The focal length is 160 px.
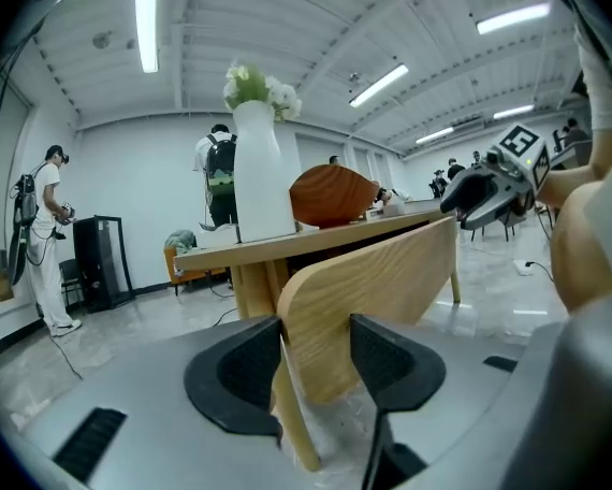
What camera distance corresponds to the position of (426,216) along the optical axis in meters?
0.26

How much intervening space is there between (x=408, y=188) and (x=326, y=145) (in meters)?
3.06

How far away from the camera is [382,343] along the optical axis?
0.06 meters

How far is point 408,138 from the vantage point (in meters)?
3.58

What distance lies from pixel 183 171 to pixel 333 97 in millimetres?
2848

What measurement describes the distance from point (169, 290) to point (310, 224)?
89.82 inches

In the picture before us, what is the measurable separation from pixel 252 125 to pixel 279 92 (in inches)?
3.01

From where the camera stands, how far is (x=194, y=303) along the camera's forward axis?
1.25 meters

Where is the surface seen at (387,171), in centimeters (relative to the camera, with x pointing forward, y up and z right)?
(431.0, 223.1, 245.2)

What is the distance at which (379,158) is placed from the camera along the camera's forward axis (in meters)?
4.26

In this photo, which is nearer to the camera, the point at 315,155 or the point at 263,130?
the point at 263,130

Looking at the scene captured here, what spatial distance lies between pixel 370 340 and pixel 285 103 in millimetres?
366

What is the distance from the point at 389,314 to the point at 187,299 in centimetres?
181.0

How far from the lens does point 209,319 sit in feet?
3.17

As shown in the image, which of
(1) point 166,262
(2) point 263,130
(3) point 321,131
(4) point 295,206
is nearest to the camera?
(2) point 263,130

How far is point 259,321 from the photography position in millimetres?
80

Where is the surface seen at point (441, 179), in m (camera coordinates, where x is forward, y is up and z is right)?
(3.392, 1.748, 3.682)

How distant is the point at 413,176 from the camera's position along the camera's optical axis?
14.650 ft

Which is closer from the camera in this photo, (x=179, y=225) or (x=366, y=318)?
(x=366, y=318)

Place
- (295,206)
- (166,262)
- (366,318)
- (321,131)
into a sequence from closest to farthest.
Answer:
(366,318) < (295,206) < (166,262) < (321,131)

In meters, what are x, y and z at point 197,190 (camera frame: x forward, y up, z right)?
(1.988, 0.752, -1.545)

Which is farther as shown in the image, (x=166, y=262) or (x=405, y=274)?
(x=166, y=262)

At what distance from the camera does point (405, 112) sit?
2693 mm
